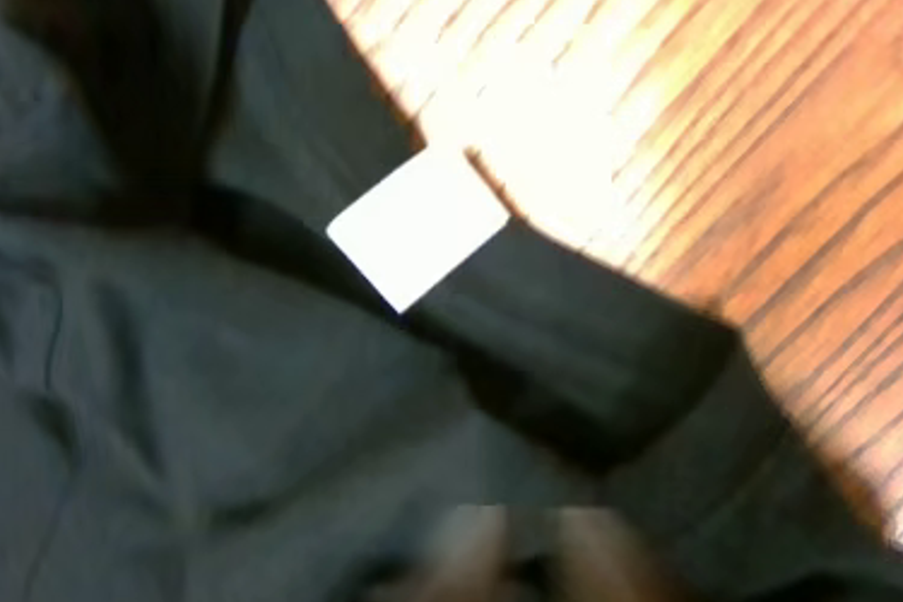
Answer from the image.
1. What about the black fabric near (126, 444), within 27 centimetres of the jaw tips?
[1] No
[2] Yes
2
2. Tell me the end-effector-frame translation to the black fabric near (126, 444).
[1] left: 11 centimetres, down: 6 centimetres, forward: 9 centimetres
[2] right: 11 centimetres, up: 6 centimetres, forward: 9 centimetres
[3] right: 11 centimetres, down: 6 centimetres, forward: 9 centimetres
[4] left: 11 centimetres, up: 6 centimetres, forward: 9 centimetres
1
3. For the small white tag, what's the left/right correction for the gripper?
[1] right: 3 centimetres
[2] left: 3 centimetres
2
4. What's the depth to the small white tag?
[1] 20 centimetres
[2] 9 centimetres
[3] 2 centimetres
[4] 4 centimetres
1
